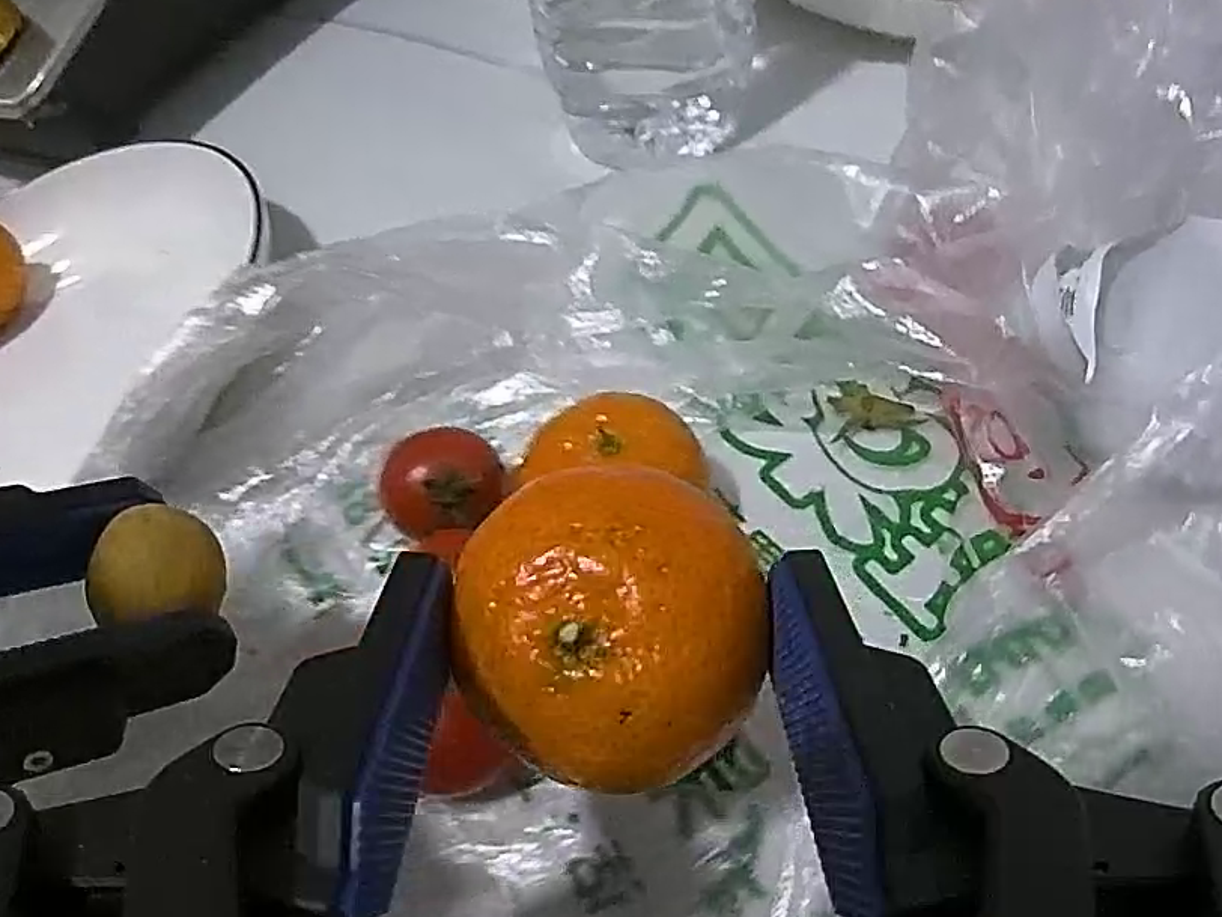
Toward the orange @ (607, 598), the white plate @ (131, 232) must move in the image in this vertical direction: down.
The move from the red tomato @ (440, 476) to the orange @ (607, 598) in camera left/right, up/down and forward/back is 3.5cm to the right, 0.1cm down and 8.3cm back.
Horizontally in the image, the white plate @ (131, 232) is, relative to the red tomato @ (440, 476), to the left.
Judged by distance to the camera, the red tomato @ (440, 476) versus the white plate @ (131, 232) is closer.
